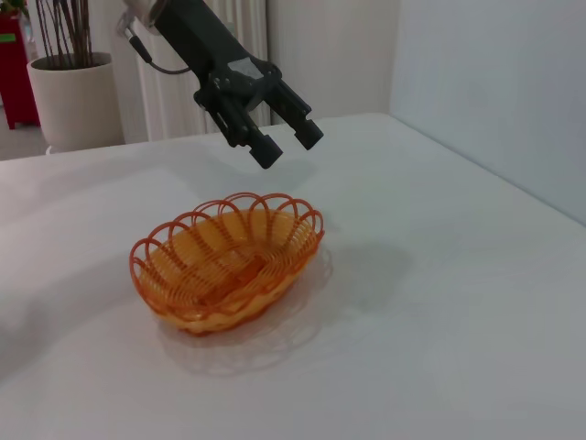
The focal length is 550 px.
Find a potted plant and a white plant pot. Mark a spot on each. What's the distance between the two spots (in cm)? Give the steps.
Potted plant: at (71, 80), depth ≈ 175.4 cm
White plant pot: at (78, 110), depth ≈ 180.7 cm
Gap in the image plane ≈ 8.4 cm
Depth gap = 180.7 - 175.4 = 5.3 cm
Distance = sqrt(gap in the image plane^2 + depth gap^2) = sqrt(8.4^2 + 5.3^2) = 9.9 cm
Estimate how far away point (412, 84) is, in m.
0.792
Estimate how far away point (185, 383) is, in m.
0.364
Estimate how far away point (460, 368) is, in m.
0.372
